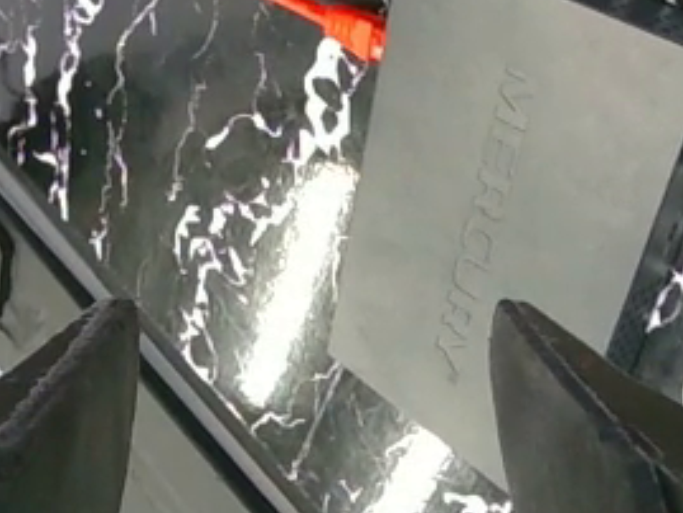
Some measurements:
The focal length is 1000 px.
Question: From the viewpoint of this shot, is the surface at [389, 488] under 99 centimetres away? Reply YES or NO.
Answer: YES

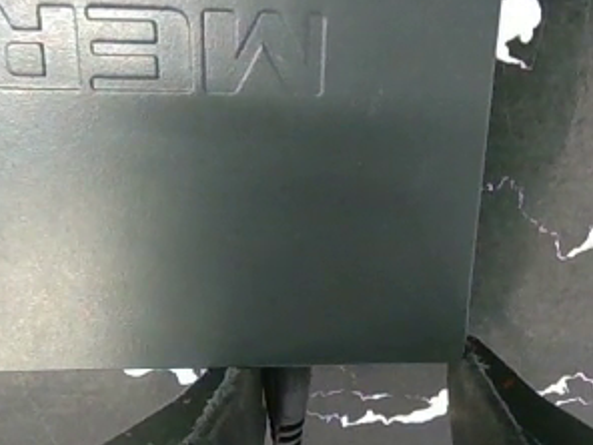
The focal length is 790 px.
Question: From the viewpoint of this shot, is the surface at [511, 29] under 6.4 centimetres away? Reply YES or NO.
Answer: NO

